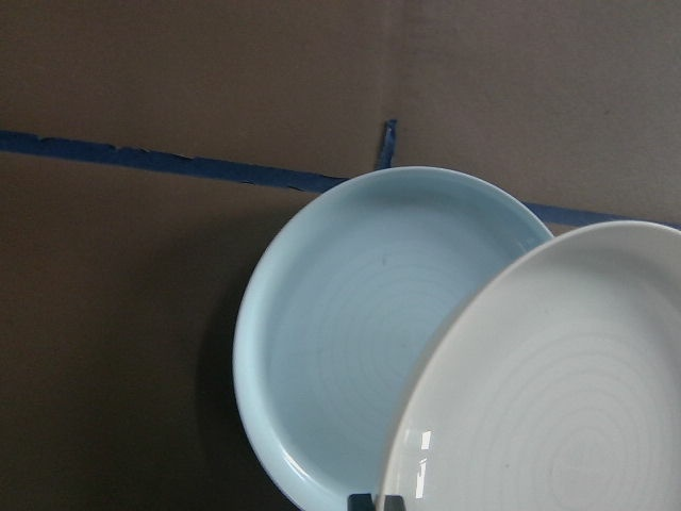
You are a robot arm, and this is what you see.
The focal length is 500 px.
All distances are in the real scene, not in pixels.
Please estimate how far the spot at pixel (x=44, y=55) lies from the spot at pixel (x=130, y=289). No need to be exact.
114 millimeters
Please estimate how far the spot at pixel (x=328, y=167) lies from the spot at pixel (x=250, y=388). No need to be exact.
116 millimeters
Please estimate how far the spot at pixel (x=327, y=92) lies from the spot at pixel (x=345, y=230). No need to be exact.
73 millimeters
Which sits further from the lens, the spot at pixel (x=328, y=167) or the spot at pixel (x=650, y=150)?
the spot at pixel (x=650, y=150)
